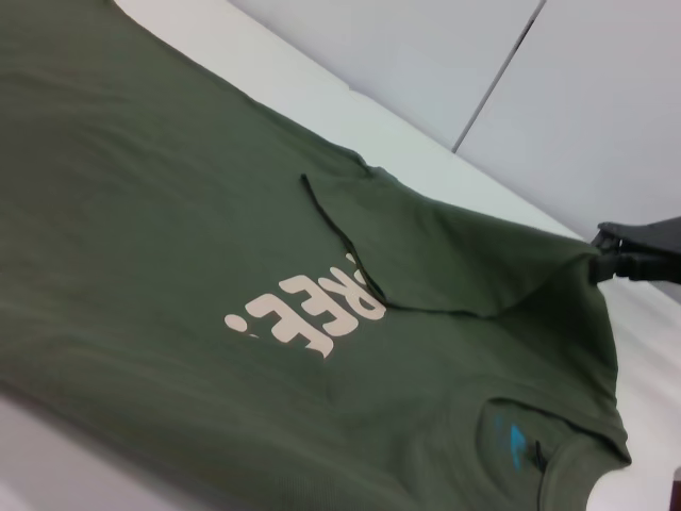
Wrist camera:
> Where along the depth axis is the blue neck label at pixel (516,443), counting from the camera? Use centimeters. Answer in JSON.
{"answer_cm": 41.2}
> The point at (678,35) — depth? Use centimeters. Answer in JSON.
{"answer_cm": 78.2}
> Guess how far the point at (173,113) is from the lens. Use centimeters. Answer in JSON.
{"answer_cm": 57.4}
